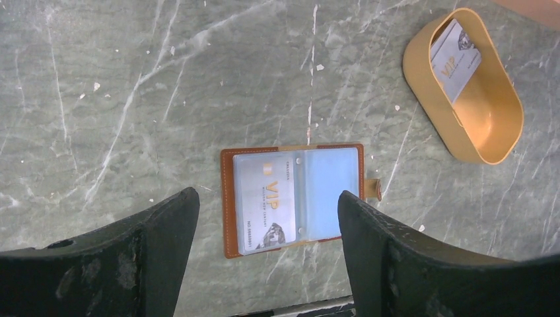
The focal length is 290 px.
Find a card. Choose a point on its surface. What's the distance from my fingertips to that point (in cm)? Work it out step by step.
Where the fingertips would meet: at (267, 193), depth ≈ 14.9 cm
Card: at (265, 196), depth ≈ 27.1 cm
Ahead = object depth − fingertip depth = 27.1 − 14.9 = 12.2 cm
Right of the fingertips ≈ -0.7 cm
Down from the fingertips ≈ 1.7 cm
Straight-line distance = √(ahead² + right² + down²) = √(12.2² + (-0.7)² + 1.7²) = 12.3 cm
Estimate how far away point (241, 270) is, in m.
0.281
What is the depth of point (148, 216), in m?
0.100
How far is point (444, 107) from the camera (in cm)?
32.0
